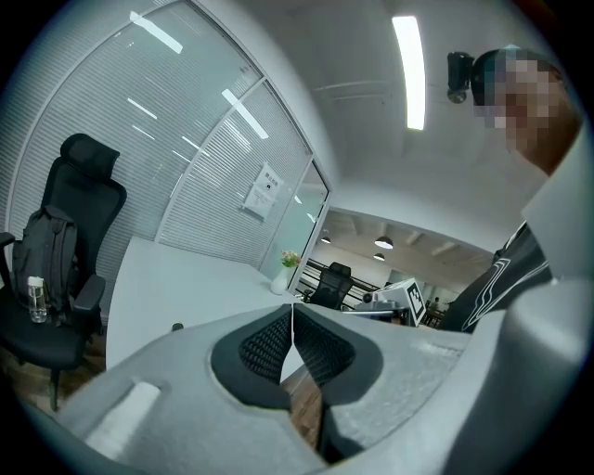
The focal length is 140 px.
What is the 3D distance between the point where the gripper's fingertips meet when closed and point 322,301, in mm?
2042

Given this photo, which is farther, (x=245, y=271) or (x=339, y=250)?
(x=339, y=250)

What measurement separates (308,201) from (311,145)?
2.677 ft

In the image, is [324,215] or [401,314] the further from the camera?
[324,215]

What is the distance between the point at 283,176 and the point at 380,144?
91.66 inches

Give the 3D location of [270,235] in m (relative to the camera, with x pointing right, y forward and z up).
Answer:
(-0.290, 1.602, 0.006)

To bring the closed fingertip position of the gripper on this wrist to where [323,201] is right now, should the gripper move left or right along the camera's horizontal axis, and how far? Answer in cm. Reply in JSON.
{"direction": "right", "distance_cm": 50.9}

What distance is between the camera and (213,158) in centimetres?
87.5

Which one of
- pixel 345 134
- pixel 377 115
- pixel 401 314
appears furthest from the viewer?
pixel 345 134

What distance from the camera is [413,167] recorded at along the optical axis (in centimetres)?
208.4

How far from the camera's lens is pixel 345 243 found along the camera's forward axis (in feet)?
19.112

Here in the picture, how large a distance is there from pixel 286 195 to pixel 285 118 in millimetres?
881

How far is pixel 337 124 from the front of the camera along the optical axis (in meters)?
2.077

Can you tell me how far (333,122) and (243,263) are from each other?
258.7 cm

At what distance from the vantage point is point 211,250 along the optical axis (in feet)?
3.478

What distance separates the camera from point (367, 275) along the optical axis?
5512mm

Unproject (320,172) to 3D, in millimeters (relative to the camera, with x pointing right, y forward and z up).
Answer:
(398, 2095, 1012)

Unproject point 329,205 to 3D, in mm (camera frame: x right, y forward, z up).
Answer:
(660, 2618, 582)

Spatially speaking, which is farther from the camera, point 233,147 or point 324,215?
point 324,215

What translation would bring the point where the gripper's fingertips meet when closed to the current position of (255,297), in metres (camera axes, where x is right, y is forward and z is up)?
(-0.231, 0.622, -0.293)

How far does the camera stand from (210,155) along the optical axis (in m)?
0.851

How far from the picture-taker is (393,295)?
0.183m

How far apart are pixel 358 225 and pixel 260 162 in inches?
214.69

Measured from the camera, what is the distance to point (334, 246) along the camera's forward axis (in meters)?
5.995

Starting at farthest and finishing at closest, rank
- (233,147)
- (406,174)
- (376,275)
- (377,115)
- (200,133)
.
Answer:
(376,275) > (406,174) > (377,115) > (233,147) > (200,133)

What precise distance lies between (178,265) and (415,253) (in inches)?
294.39

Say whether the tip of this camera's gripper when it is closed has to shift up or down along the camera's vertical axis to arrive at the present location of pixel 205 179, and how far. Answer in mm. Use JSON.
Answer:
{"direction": "up", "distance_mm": 466}
